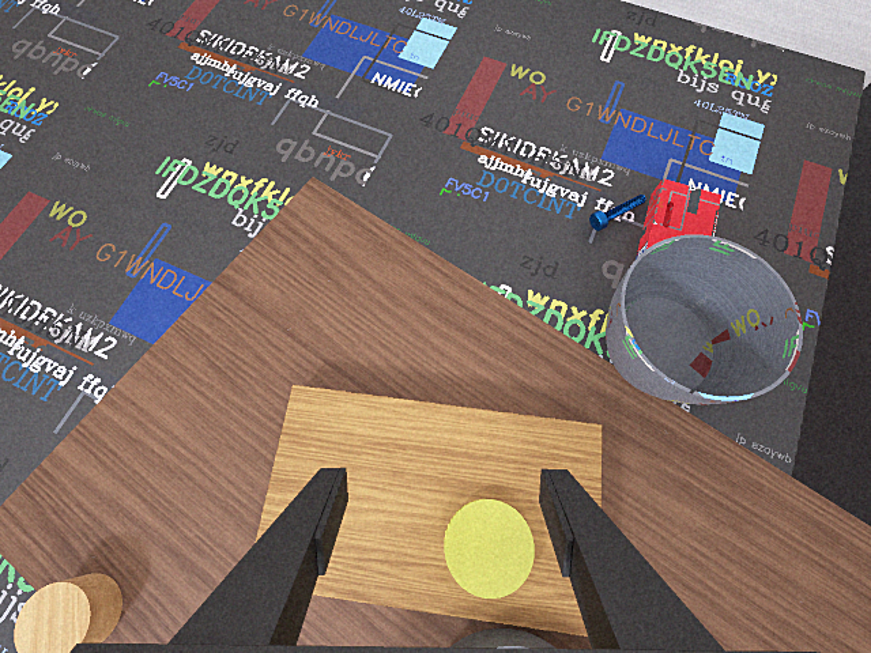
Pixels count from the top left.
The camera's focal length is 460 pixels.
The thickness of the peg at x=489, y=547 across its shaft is 5cm.
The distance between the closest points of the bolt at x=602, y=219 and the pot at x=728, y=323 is 6cm.
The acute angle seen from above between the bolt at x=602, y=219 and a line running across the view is 28°.
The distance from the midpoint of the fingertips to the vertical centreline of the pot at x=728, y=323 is 19cm.
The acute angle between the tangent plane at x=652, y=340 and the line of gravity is 90°.
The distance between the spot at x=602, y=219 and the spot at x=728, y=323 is 12cm.
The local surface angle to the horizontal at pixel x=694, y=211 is 0°.
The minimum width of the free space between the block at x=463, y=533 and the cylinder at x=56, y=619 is 9cm.
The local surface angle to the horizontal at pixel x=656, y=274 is 76°.
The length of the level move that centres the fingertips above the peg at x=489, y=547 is 4cm.
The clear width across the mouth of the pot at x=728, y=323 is 10cm.
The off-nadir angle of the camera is 19°.
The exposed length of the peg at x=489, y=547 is 1cm.
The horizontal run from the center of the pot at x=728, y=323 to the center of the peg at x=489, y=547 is 19cm.
